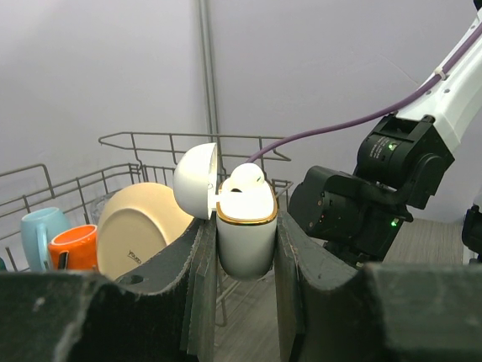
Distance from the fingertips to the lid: 4.2 centimeters.
